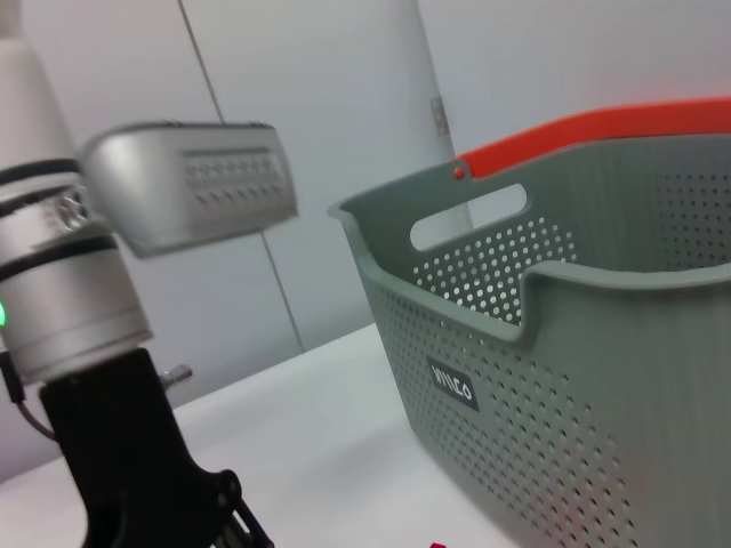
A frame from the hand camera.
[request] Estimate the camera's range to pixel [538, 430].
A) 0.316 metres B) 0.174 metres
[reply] A
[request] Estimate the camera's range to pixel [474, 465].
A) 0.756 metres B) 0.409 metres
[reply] B
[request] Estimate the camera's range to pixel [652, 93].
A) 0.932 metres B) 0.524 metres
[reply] B
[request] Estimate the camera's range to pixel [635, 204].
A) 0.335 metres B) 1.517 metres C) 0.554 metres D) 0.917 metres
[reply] C
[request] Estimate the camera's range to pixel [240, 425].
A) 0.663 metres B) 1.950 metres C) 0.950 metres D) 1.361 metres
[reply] A
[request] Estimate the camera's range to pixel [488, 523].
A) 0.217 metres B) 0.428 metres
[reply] B
